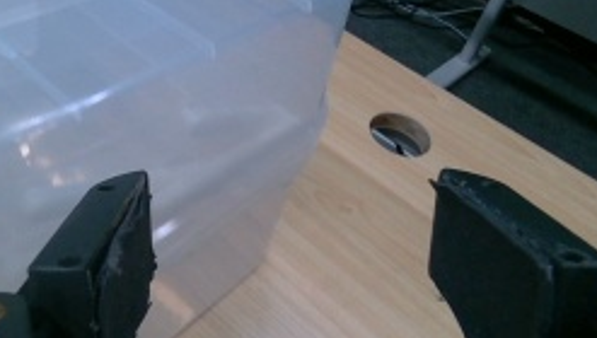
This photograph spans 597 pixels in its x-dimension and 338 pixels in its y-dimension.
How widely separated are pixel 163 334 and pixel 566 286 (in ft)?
0.724

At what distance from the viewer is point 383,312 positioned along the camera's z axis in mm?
303

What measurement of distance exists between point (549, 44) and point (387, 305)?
193.8 cm

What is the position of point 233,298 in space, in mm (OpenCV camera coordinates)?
(-36, 71, 287)

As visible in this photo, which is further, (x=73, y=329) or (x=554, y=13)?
(x=554, y=13)

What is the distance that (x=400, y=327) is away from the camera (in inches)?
11.79

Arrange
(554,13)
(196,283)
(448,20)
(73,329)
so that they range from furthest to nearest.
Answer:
(448,20), (554,13), (196,283), (73,329)

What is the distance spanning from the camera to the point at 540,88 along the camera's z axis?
177.2 centimetres

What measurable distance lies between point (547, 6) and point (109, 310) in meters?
1.715

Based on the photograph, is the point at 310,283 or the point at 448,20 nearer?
the point at 310,283

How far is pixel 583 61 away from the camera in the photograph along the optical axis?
193.0cm

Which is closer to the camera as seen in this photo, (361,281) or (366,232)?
(361,281)

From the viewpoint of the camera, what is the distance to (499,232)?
8.2 cm

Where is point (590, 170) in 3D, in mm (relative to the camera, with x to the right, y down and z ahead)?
(805, 3, 1535)

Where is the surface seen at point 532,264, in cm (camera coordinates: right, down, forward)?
(3.2, 1.3, 7.4)

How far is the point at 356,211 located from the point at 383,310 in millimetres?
71

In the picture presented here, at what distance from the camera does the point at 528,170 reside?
424 millimetres

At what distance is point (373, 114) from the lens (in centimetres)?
42.5

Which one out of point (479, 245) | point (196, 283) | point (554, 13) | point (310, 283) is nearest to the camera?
point (479, 245)

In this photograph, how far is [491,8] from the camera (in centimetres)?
159.1

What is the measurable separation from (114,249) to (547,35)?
85.46 inches

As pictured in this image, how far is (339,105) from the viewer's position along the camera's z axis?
1.389ft

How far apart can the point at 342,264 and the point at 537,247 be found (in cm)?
24.8
